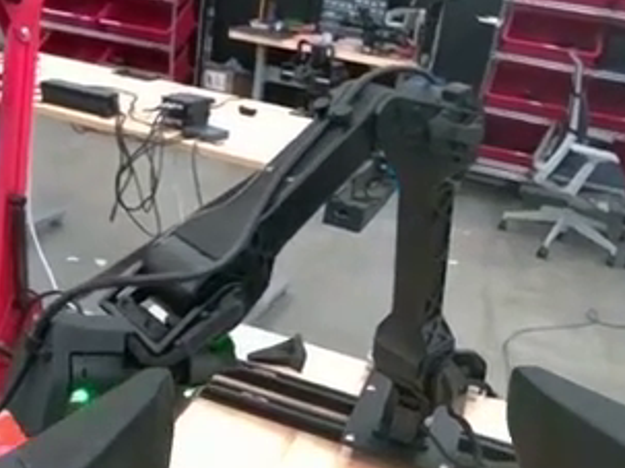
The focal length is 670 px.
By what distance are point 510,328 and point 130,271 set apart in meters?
2.78

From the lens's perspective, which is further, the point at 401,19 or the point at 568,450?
the point at 401,19

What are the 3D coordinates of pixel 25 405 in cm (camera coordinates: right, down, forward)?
(-18.8, 11.2, 42.2)

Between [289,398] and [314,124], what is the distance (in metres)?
0.41

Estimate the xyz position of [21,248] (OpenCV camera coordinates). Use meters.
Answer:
(-0.205, 0.010, 0.462)

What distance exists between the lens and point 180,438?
0.73 meters

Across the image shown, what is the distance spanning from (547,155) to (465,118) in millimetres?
3538

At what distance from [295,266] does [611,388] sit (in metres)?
1.46

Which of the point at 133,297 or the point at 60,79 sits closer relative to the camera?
the point at 133,297

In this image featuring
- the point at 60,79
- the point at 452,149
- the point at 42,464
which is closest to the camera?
the point at 42,464

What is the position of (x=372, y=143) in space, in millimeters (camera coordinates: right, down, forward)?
(44, -68, 513)

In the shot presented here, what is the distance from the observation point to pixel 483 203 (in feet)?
15.16

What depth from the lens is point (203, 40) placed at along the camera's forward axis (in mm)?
5203

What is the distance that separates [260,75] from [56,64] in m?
2.31

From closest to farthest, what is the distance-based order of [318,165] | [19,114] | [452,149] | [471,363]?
[19,114] < [318,165] < [452,149] < [471,363]

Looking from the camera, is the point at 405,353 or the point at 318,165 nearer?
the point at 318,165

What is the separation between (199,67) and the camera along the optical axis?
17.062ft

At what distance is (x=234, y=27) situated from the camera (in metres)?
5.07

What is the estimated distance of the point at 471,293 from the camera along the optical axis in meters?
3.28

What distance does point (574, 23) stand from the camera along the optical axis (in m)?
4.41

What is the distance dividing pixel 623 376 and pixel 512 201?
2016 millimetres

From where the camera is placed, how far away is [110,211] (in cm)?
344.6

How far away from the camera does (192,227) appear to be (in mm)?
473
